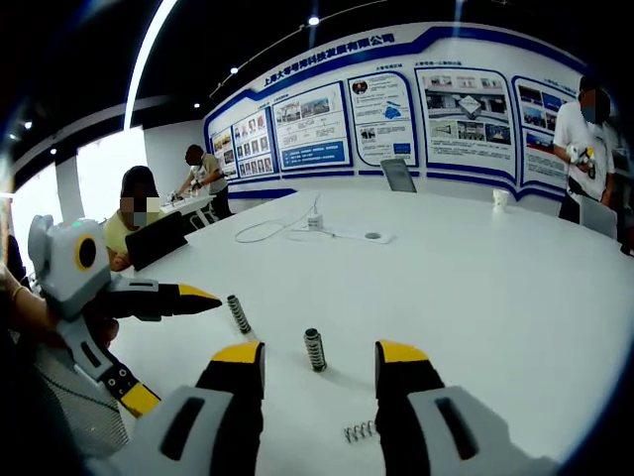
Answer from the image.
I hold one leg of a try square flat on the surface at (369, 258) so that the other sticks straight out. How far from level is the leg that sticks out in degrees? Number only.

90

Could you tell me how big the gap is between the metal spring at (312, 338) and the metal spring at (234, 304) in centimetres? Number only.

10.6

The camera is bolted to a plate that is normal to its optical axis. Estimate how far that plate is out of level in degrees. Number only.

68

